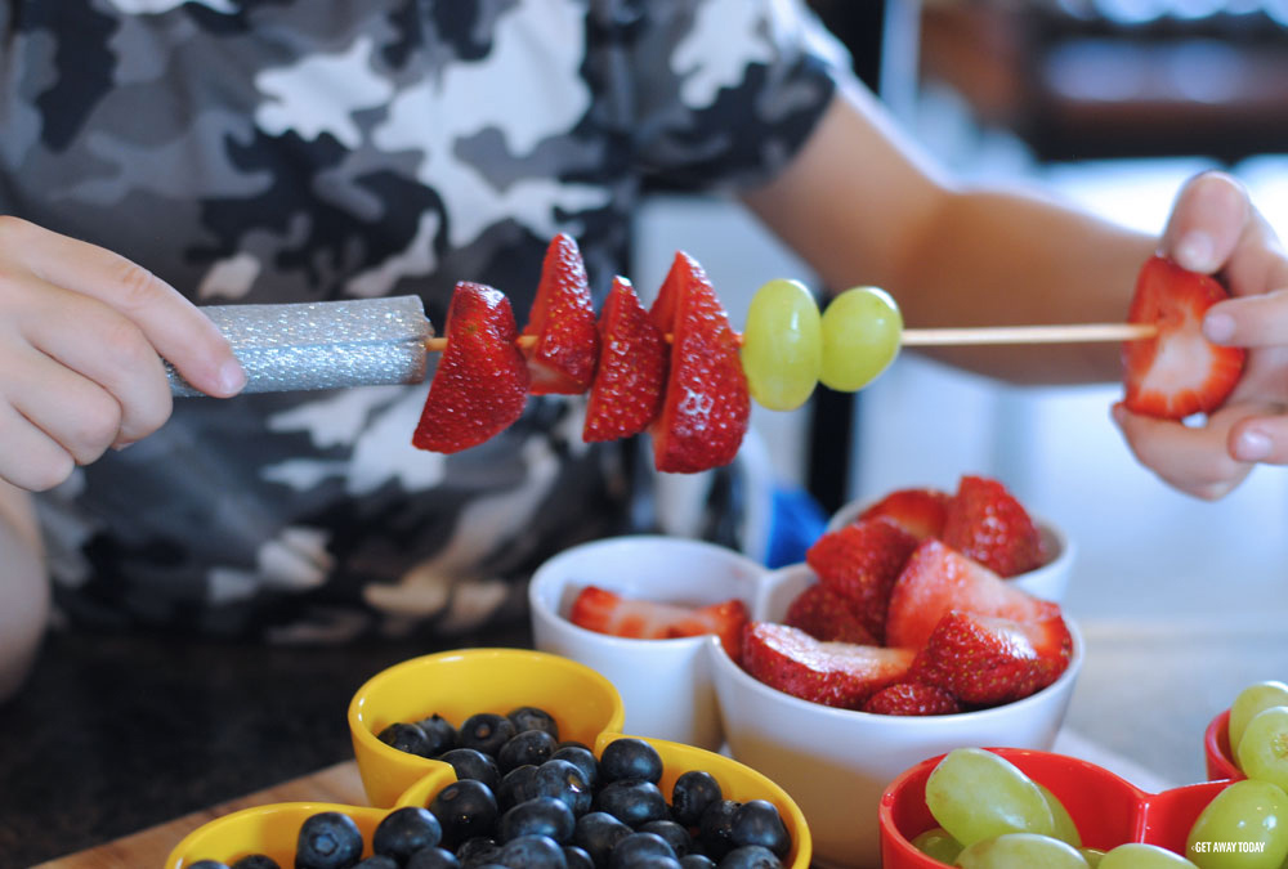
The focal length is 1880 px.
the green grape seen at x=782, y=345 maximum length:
2.7 centimetres
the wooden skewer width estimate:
0.3 centimetres
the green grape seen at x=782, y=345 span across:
1.7 centimetres
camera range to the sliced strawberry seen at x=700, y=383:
38.8 centimetres
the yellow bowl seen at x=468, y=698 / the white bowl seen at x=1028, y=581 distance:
12.5 centimetres
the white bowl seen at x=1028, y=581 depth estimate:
40.9 centimetres
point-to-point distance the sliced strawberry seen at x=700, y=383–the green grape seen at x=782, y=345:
2.0 centimetres
